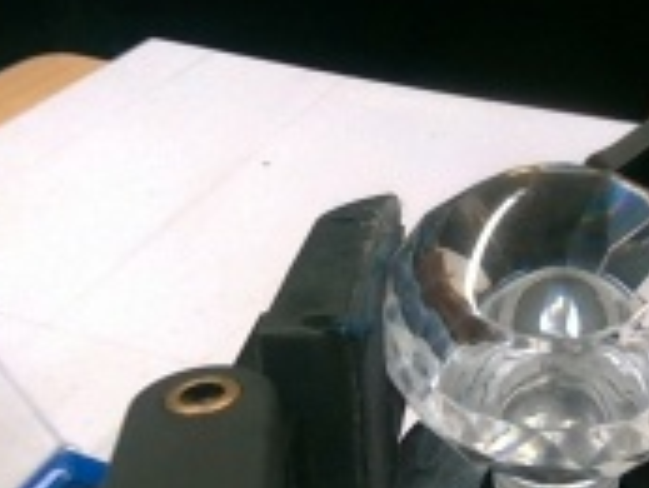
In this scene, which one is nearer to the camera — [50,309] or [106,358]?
[106,358]

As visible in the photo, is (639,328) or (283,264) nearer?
(639,328)

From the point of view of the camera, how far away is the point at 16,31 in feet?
4.537

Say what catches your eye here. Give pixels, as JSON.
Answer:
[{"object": "crystal knob", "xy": [557, 320]}]

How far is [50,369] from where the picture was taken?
1.123 feet

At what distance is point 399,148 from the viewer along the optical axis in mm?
479

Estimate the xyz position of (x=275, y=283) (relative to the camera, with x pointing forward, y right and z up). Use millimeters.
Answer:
(378, -20, -18)

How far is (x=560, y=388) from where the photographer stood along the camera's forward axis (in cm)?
7.7

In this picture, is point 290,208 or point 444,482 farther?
point 290,208

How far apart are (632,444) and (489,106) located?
0.460 metres

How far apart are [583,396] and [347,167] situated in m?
0.391

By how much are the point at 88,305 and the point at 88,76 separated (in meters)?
0.250

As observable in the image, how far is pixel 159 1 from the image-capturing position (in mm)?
1136

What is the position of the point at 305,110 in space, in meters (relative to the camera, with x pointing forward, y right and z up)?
(0.526, -0.009, 0.081)

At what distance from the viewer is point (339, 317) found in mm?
82

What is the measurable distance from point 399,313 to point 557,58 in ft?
2.421

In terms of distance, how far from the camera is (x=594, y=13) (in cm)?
72.7

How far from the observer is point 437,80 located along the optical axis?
867mm
